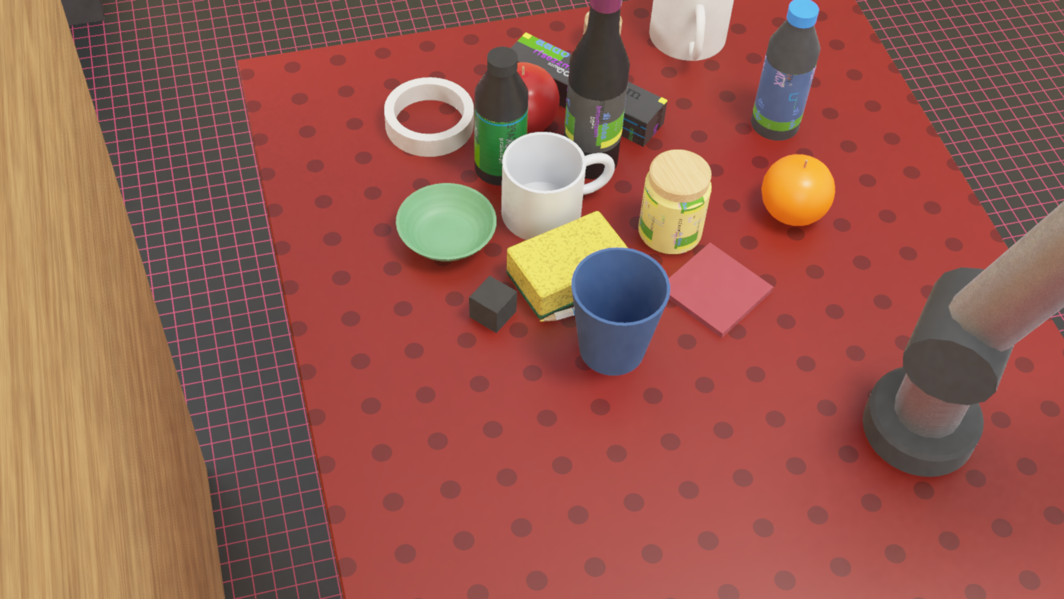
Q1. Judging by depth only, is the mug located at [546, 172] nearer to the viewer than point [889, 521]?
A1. No

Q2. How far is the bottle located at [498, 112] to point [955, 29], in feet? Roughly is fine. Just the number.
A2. 6

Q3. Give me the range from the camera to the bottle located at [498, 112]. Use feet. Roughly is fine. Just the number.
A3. 4

